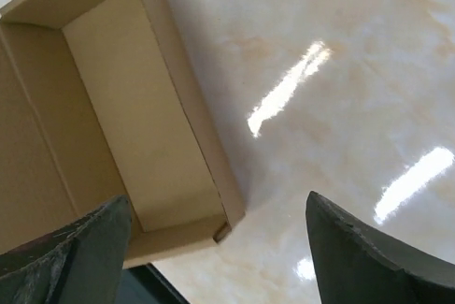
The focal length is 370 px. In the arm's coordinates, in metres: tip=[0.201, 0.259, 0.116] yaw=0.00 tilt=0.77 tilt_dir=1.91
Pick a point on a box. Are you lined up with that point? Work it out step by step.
Box: pixel (69, 107)
Spot straight below the gripper: (268, 160)
Error right in the picture ≈ -0.141 m
Error up in the picture ≈ 0.033 m
Picture right, in the arm's axes = (cos(yaw), sin(yaw)) = (cos(0.00), sin(0.00)) = (1.000, 0.000)
Picture up, in the arm's axes = (-sin(yaw), cos(yaw)) = (0.000, 1.000)
Move = error right * picture right + error up * picture up = -0.141 * (1.000, 0.000) + 0.033 * (0.000, 1.000) = (-0.141, 0.033) m
New position = tip + move = (0.201, 0.259) + (-0.141, 0.033) = (0.060, 0.292) m
Distance to move = sqrt((-0.141)^2 + 0.033^2) = 0.145 m
Lined up (within 0.02 m)? 0.145 >= 0.02, so no
